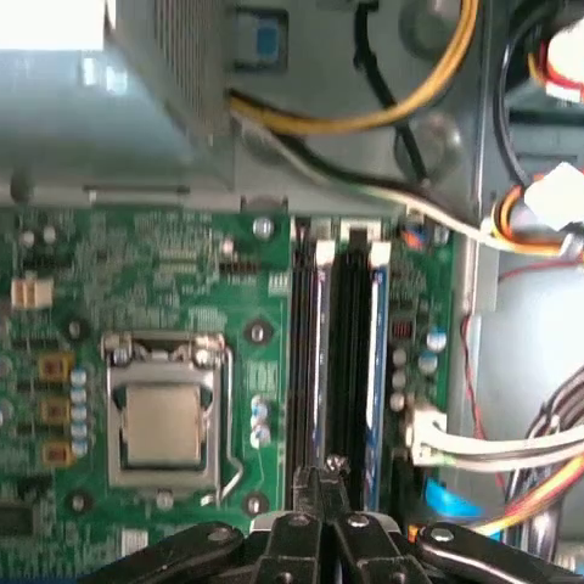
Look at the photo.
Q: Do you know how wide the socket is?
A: ~4.7 cm
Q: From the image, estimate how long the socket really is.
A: ~6.7 cm
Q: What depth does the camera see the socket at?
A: ~19.7 cm
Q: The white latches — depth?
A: ~18.2 cm
